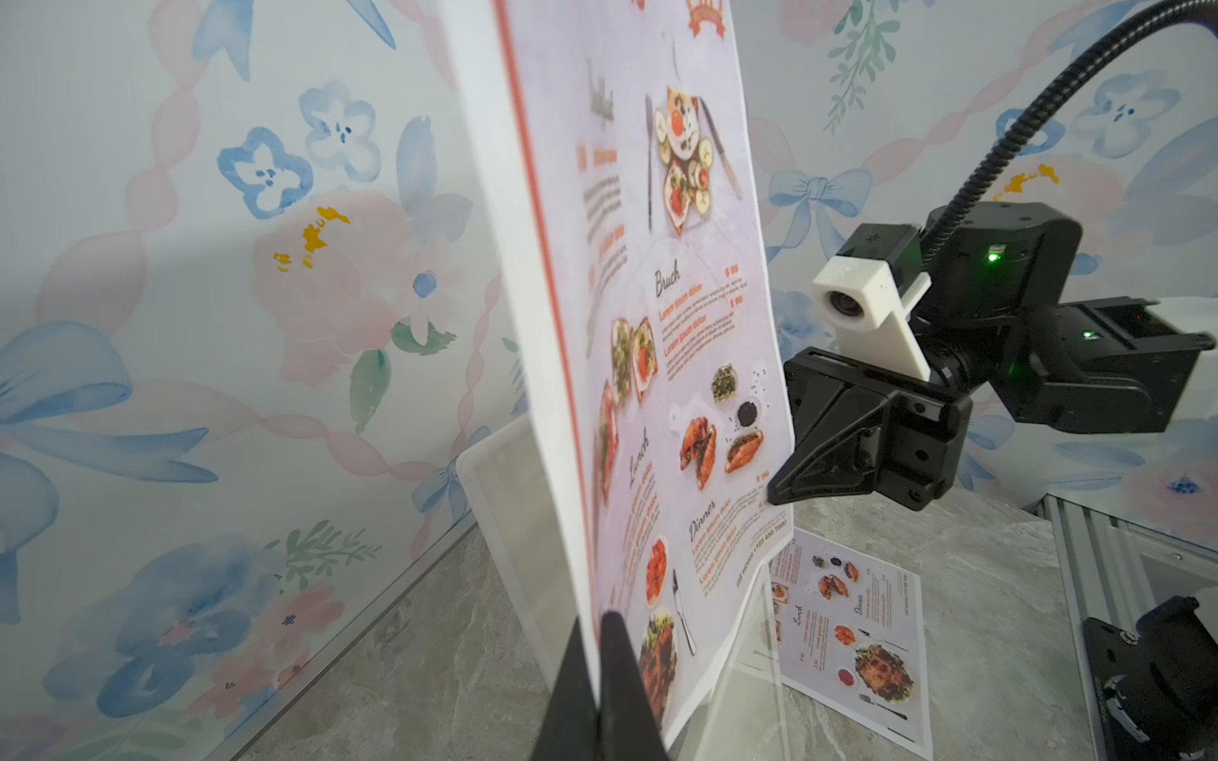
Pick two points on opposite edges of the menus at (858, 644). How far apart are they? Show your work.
Actual size ≈ 17.9 cm
Edge pixels: (779, 651), (923, 640)
Apparent size = √((923 − 779)² + (651 − 640)²) = 144 px
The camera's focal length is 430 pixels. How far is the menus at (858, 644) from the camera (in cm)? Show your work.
Distance = focal length × actual size ÷ apparent size = 430 × 17.9 ÷ 144 = 53.5 cm
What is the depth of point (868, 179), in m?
0.622
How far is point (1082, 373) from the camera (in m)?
0.251
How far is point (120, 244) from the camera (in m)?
0.286
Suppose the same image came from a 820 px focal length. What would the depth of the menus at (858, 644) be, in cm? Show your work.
Distance = focal length × actual size ÷ apparent size = 820 × 17.9 ÷ 144 = 101.9 cm
